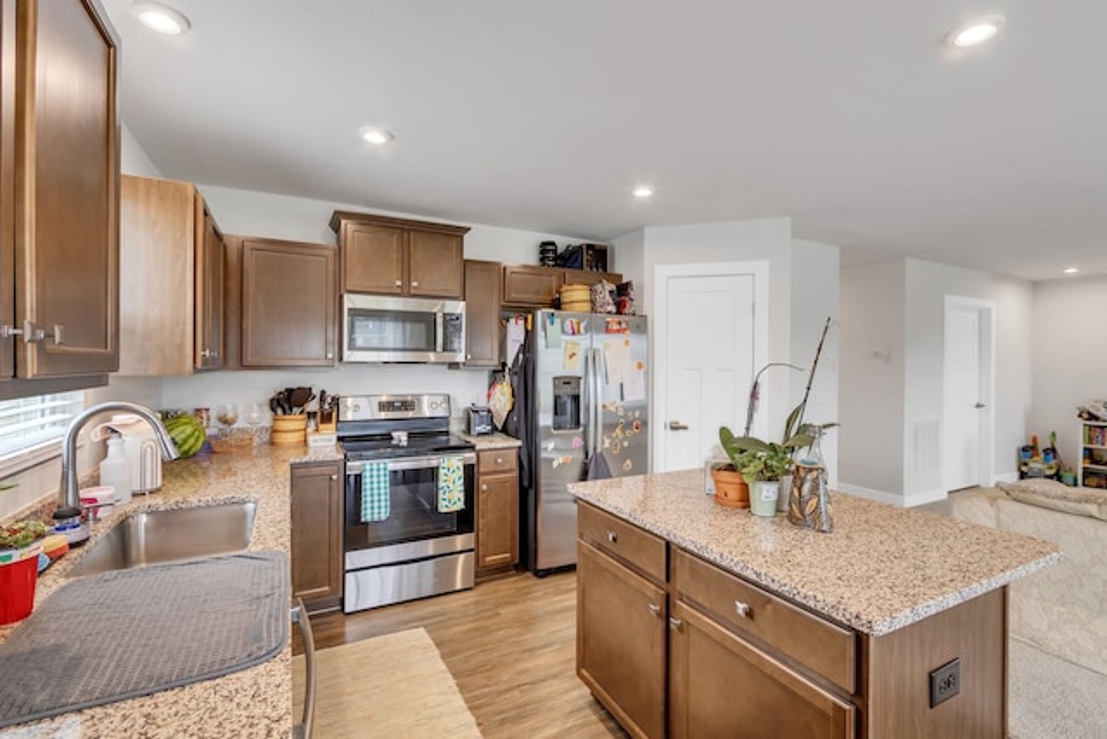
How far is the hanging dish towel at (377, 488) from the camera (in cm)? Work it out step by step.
Edge pixels: (375, 461), (375, 522)
Physical span ≈ 34.8 cm
Span in the image = 522 - 461 = 61 px
Focal length ≈ 510 px
Distance = focal length * physical span / span in the image = 510 * 34.8 / 61 = 291.0 cm
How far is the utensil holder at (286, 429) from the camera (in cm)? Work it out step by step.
Edge pixels: (271, 429), (307, 429)
Physical span ≈ 22.3 cm
Span in the image = 307 - 271 = 36 px
Distance = focal length * physical span / span in the image = 510 * 22.3 / 36 = 315.9 cm
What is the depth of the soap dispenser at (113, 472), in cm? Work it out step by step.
Edge pixels: (113, 432), (116, 502)
Physical span ≈ 25.0 cm
Span in the image = sqrt((116 - 113)^2 + (502 - 432)^2) = 70 px
Distance = focal length * physical span / span in the image = 510 * 25.0 / 70 = 182.1 cm
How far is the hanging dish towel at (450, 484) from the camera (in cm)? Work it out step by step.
Edge pixels: (450, 456), (451, 513)
Physical span ≈ 34.4 cm
Span in the image = sqrt((451 - 450)^2 + (513 - 456)^2) = 57 px
Distance = focal length * physical span / span in the image = 510 * 34.4 / 57 = 307.8 cm
